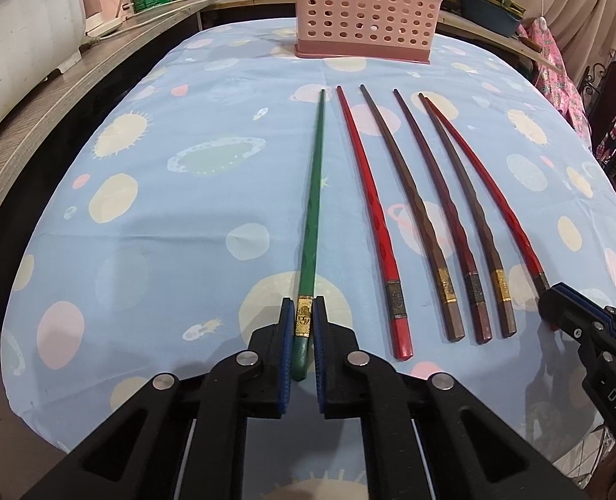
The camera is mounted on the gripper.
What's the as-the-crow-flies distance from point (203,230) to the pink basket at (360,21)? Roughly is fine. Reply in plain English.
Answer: The pink basket at (360,21) lies at a distance from point (203,230) of about 0.30 m.
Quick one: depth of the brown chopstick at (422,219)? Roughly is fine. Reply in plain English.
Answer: From the lens, the brown chopstick at (422,219) is about 0.15 m away.
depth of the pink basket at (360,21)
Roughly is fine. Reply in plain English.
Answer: The z-distance from the camera to the pink basket at (360,21) is 0.23 m.
